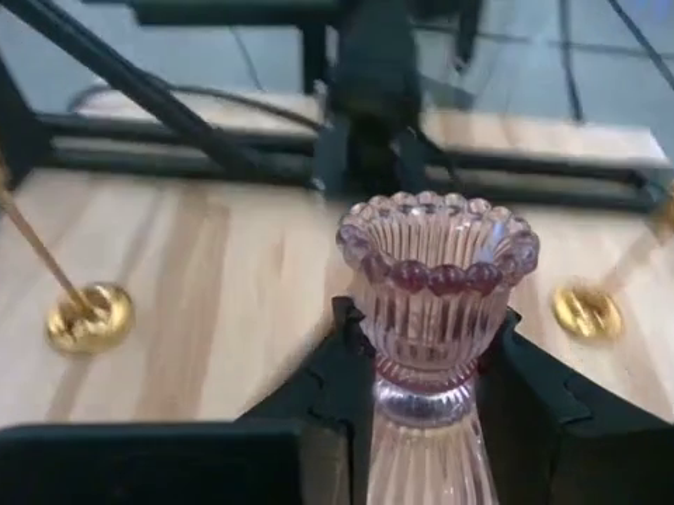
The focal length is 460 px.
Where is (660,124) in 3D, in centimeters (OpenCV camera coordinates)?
(165.8, -66.1, 216.3)

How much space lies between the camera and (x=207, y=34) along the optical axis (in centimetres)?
71.0

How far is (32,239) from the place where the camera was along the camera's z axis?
320 mm

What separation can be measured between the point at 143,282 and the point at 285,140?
23.4cm

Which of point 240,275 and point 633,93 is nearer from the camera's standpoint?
point 240,275

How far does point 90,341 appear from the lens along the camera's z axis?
1.301 feet

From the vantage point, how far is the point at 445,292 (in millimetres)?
79

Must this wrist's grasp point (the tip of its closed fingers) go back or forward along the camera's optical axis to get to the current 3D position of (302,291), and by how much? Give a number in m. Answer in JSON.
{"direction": "forward", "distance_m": 0.332}

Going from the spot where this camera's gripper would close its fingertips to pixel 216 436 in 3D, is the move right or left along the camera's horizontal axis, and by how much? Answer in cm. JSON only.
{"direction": "left", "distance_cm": 3.1}

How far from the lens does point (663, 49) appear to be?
265.4 cm

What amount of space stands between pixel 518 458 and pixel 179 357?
1.200 ft

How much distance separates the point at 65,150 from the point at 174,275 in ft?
0.748

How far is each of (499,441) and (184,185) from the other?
19.87 inches

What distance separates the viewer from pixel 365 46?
41.2cm

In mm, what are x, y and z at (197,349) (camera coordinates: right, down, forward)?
(-118, 83, 399)

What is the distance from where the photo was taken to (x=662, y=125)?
215.5cm

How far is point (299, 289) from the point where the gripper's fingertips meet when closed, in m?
0.338

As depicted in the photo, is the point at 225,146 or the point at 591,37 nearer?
the point at 225,146

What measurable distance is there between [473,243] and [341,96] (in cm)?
36.8

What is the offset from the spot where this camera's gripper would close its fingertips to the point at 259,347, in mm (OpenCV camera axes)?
(-88, 63, 293)

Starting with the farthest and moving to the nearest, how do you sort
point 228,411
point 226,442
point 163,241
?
point 163,241, point 228,411, point 226,442

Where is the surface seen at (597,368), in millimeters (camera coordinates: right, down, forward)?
(234, 104, 384)

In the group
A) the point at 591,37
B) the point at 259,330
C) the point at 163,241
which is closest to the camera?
the point at 259,330

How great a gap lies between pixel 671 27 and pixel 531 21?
39.46 inches

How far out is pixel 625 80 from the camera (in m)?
2.420

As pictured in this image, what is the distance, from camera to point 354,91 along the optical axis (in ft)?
1.392

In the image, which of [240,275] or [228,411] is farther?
[240,275]
